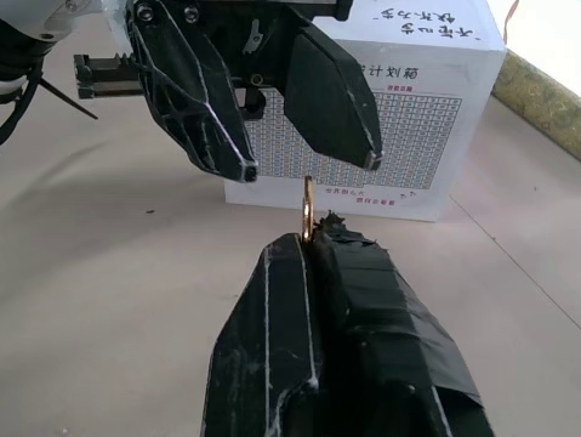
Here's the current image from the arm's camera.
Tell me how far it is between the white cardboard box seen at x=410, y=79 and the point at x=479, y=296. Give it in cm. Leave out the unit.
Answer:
16.4
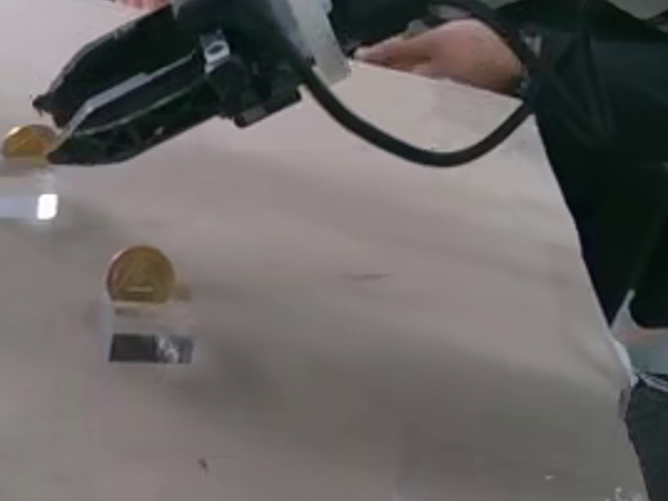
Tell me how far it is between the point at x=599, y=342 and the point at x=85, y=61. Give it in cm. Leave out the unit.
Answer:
23.2
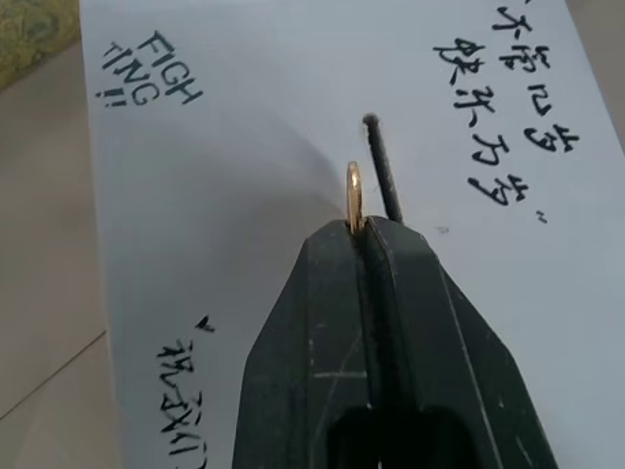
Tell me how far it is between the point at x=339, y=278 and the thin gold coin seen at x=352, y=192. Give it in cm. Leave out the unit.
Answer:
3.4
